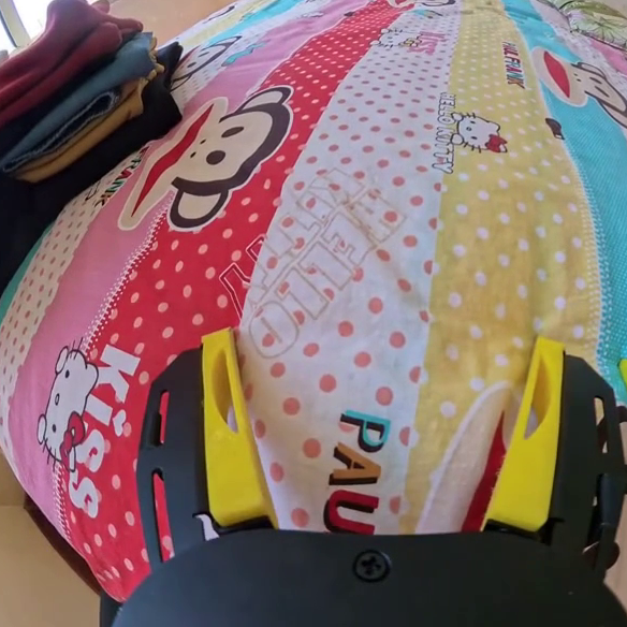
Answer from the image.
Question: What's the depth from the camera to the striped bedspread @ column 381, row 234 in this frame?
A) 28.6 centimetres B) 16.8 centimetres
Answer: B) 16.8 centimetres

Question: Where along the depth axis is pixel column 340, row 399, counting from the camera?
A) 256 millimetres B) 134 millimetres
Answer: B) 134 millimetres

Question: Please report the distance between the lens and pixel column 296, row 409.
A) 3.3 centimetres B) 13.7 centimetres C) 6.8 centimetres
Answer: B) 13.7 centimetres

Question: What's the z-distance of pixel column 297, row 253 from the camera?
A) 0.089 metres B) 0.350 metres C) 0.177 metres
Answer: C) 0.177 metres

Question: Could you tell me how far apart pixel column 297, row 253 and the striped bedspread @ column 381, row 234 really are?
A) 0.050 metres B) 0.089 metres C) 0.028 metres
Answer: A) 0.050 metres

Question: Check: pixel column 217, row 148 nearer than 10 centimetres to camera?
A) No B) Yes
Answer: A) No

